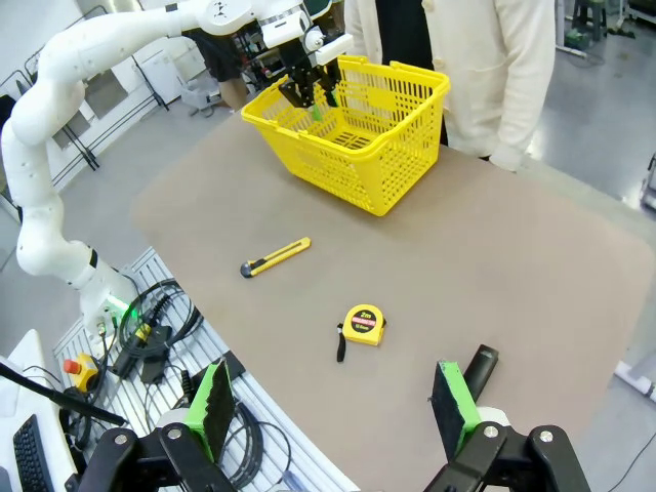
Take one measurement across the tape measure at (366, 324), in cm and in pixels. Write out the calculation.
Real span ≈ 7.6 cm
Opposite edges: (339, 337), (384, 317)
Span in the image = √((384 - 339)² + (337 - 317)²) = 49 px
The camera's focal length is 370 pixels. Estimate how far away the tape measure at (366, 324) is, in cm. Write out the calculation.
Depth = focal length × real span / span in the image = 370 × 7.6 / 49 = 57.4 cm
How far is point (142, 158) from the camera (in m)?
3.253
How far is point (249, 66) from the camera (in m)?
3.040
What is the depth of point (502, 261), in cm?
55.6
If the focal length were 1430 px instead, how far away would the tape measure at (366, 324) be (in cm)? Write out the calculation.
Depth = focal length × real span / span in the image = 1430 × 7.6 / 49 = 221.8 cm
